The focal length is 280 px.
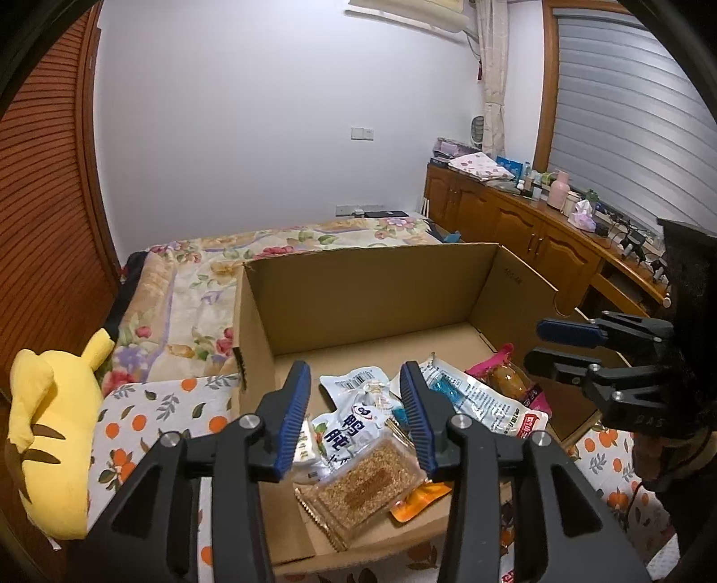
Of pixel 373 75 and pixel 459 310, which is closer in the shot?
pixel 459 310

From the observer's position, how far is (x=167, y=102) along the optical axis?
1.087 m

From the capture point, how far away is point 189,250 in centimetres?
99.8

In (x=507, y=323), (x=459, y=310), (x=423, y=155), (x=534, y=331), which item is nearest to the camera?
(x=534, y=331)

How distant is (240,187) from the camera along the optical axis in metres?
1.662

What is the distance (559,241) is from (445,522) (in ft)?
4.630

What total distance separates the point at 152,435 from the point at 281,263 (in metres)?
0.228

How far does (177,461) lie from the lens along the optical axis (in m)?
0.053

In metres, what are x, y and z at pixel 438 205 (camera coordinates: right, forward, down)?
(0.656, 2.032, -0.734)

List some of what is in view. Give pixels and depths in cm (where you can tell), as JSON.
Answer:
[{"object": "yellow plush toy", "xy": [49, 426]}, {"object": "orange-print cloth", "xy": [148, 412], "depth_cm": 21.7}, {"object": "pink packet", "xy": [506, 381], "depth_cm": 25.7}, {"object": "clear-wrapped sesame bar", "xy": [367, 484]}, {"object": "floral cover", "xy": [201, 269], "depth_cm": 93.7}, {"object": "open cardboard box", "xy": [358, 291], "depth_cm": 29.0}]

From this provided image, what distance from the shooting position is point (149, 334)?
0.567 m

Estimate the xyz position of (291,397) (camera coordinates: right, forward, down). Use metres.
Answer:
(-0.023, 0.091, 0.035)

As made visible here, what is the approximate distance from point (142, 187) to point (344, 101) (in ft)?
4.958

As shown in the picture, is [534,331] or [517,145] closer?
[534,331]

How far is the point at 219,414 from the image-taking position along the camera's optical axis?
23.7 cm

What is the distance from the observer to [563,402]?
0.728 feet

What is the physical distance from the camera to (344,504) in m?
0.164

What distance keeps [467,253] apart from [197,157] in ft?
5.982
